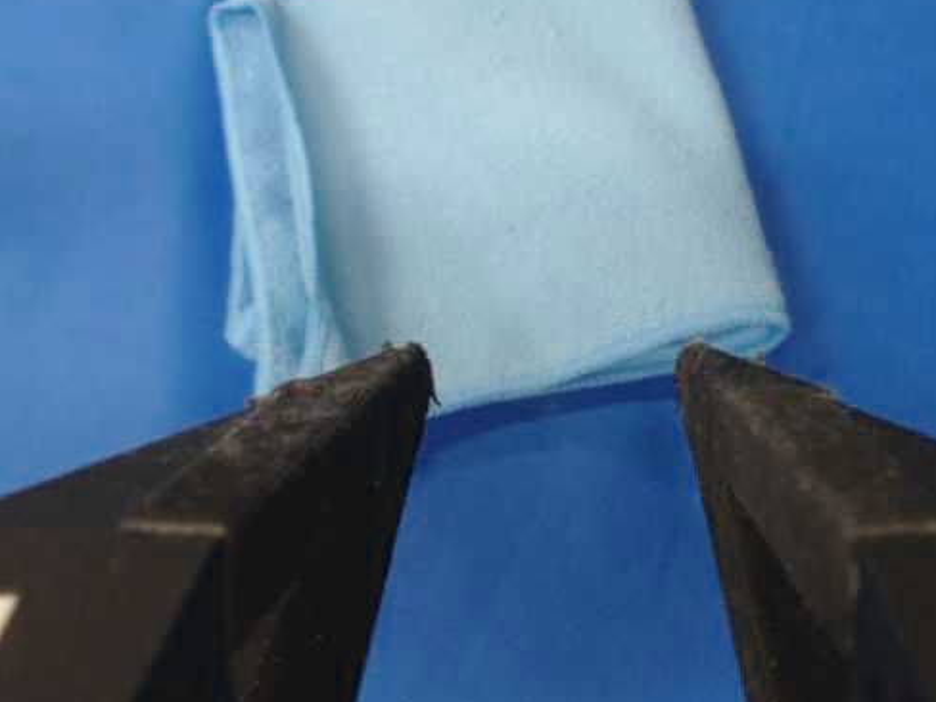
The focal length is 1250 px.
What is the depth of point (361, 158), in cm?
34.8
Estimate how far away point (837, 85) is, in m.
0.375
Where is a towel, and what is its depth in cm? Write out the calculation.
Pixel: (486, 160)
Opposite edges: (237, 210), (739, 153)
Apparent size = √((739 − 237)² + (210 − 153)²) = 505 px
Physical size ≈ 14.0 cm
Depth = focal length × physical size ÷ apparent size = 1250 × 14.0 ÷ 505 = 34.7 cm
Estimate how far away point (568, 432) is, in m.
0.321
